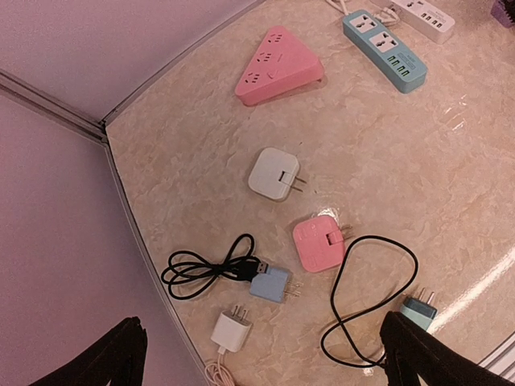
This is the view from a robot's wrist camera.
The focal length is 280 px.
From the wrist camera's view, if the gripper slides left, is it moving toward or away from the pink charger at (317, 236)?
Answer: Away from
Which direction, right or left, do you sweep the pink charger to get it closer to the gripper, as the camera sees it?
Answer: Left
